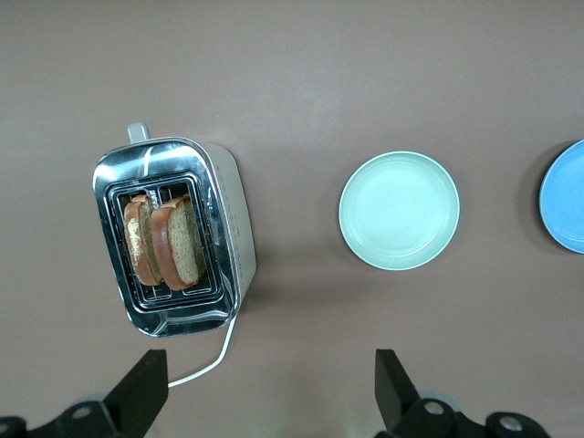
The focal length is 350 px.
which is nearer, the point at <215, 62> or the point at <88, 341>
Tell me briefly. the point at <215, 62>
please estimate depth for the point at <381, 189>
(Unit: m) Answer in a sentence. That's 0.591 metres.
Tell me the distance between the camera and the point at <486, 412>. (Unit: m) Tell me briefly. 0.667 metres, roughly.
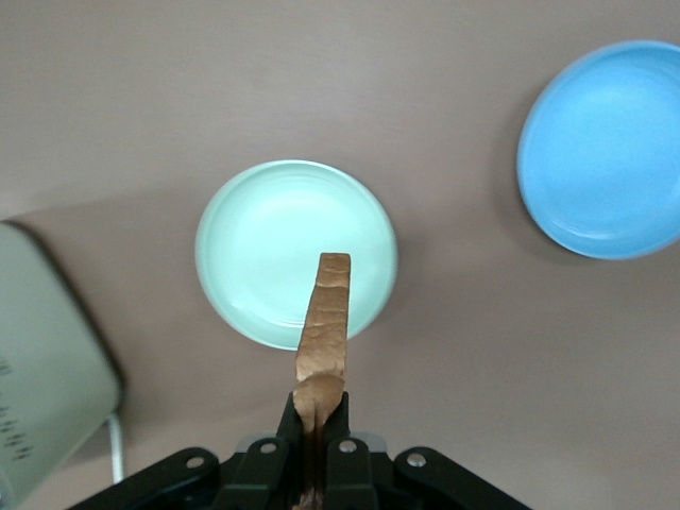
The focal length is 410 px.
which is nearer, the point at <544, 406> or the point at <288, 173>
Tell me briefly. the point at <288, 173>
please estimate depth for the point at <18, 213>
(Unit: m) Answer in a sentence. That's 0.438 metres.
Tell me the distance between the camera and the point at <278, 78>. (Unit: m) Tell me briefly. 0.399 metres, roughly.
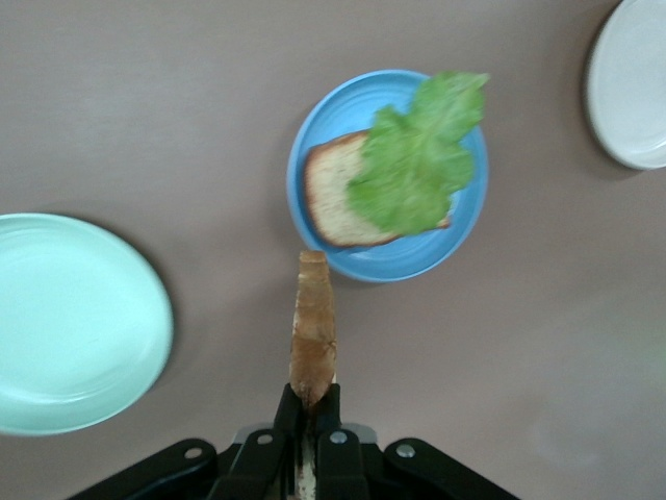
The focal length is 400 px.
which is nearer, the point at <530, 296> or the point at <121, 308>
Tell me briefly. the point at <121, 308>
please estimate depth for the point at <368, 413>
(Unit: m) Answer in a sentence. That's 0.471 metres.
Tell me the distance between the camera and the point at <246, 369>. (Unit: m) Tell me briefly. 0.419 metres, roughly.
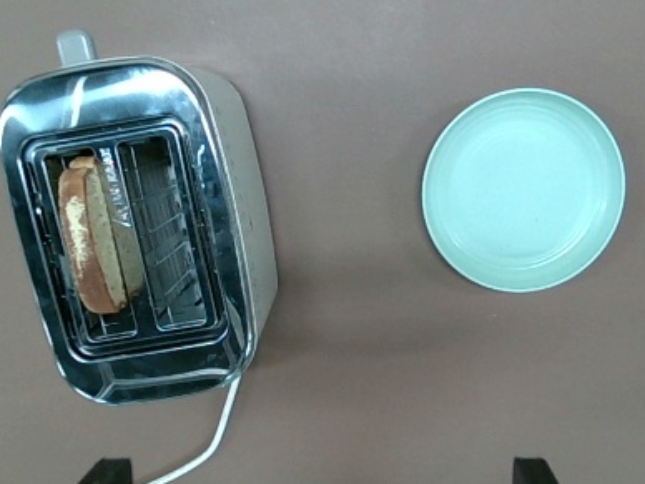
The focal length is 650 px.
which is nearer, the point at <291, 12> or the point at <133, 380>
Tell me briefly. the point at <133, 380>
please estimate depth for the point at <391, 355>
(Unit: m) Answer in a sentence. That's 0.671 metres.
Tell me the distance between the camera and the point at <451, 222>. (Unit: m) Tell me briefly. 0.630 metres, roughly.
